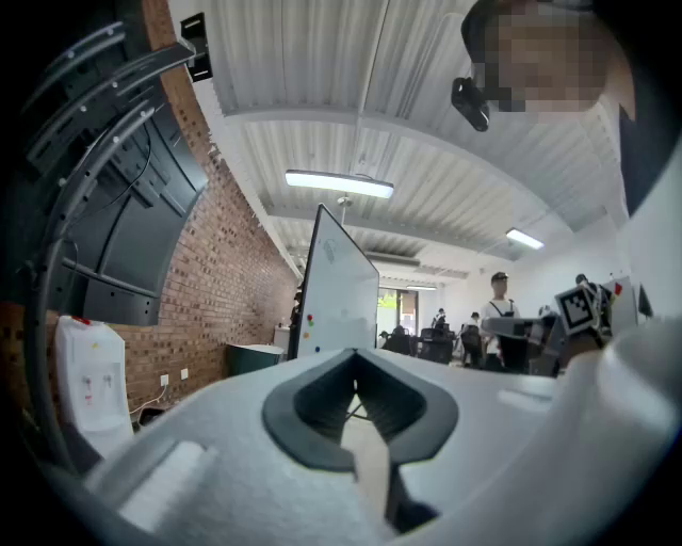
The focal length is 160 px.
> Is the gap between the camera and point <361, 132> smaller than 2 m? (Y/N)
Y
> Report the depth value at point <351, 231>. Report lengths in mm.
2766 mm
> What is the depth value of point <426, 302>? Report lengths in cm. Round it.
385 cm
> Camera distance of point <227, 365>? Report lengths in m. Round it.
1.56 m
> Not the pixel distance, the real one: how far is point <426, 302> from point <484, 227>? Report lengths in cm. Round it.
235 cm
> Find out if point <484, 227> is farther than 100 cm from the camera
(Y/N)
Y
